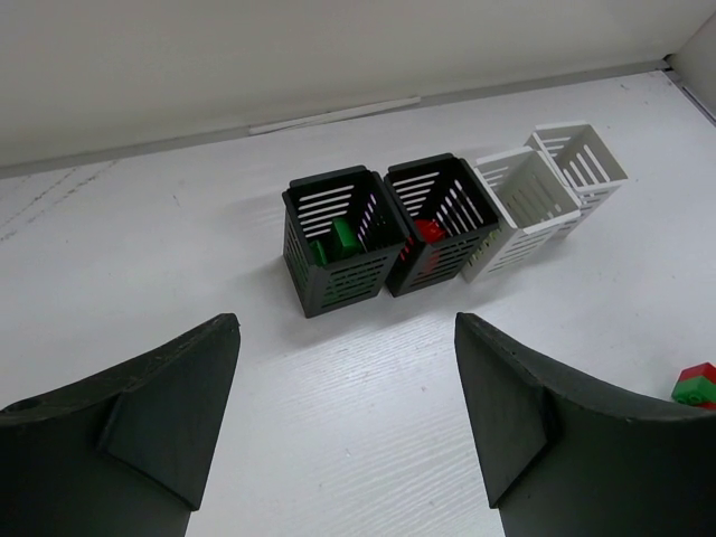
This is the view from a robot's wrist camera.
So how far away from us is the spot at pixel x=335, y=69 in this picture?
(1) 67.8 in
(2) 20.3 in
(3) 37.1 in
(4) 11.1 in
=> 2
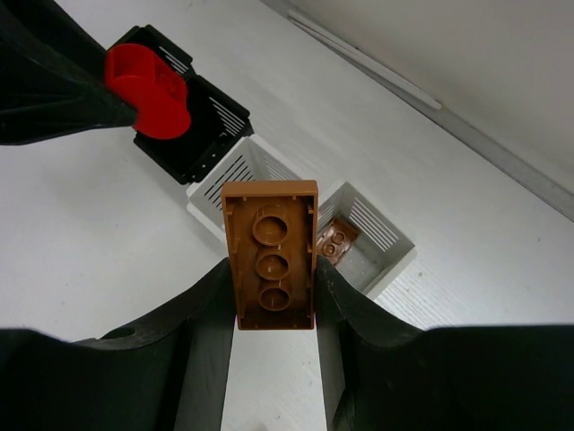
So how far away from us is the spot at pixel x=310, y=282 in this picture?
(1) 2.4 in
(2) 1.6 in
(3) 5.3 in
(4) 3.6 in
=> 3
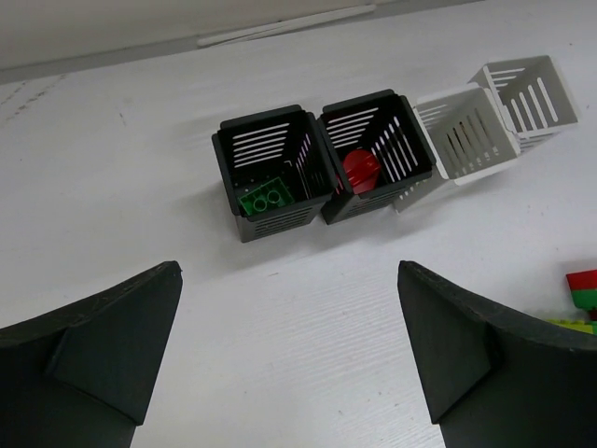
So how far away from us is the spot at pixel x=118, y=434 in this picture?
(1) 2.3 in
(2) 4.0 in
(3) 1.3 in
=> 2
